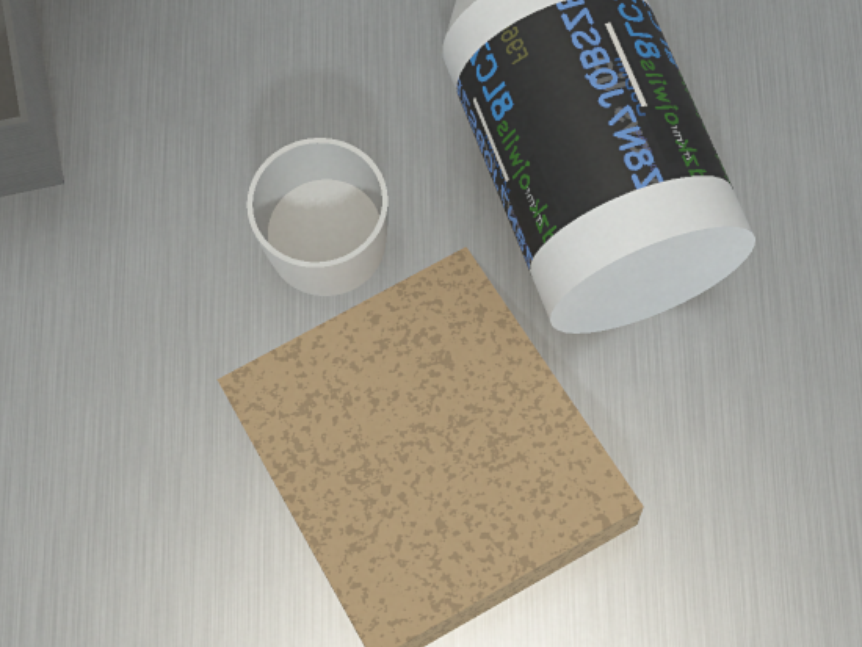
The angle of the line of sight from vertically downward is 20 degrees.
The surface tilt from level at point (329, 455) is 13 degrees.
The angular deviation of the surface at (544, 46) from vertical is 73 degrees.
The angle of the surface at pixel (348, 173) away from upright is 5 degrees.
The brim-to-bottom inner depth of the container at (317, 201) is 2.1 cm.
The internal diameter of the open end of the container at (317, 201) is 3.5 cm.
